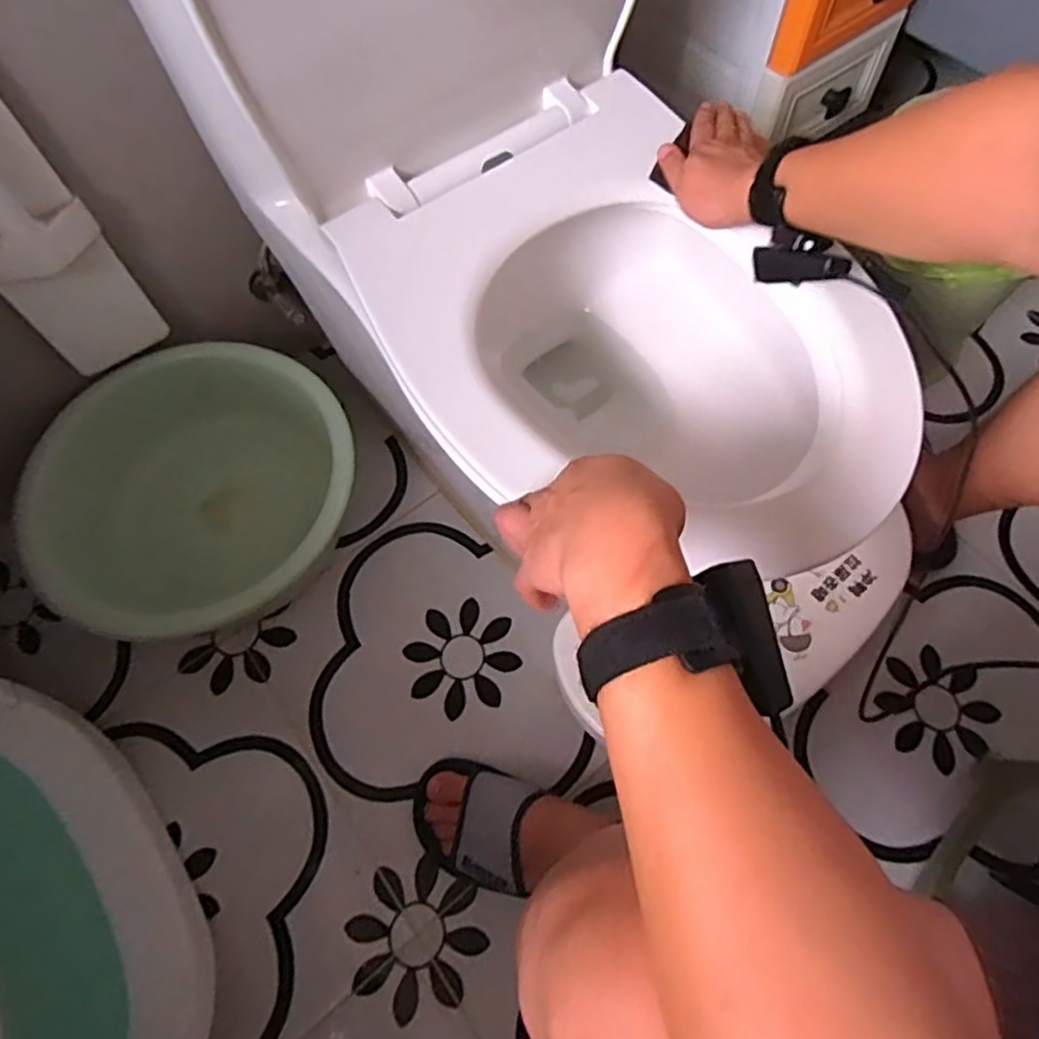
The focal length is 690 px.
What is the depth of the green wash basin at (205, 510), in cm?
84.3
